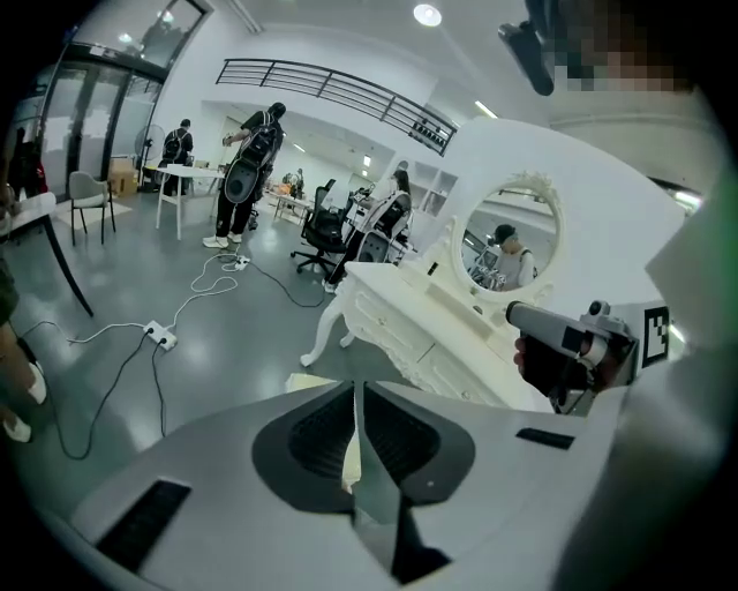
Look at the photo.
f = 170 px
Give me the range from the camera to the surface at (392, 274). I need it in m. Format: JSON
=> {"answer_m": 0.895}
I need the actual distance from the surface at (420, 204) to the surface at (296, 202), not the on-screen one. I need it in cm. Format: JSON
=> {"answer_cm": 294.1}
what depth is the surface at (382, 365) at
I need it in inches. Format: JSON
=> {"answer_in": 52.4}
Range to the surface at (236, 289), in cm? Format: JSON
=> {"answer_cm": 124.3}
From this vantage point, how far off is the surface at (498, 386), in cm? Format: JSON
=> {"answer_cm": 45.9}
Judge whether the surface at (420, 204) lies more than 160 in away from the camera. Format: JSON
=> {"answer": false}
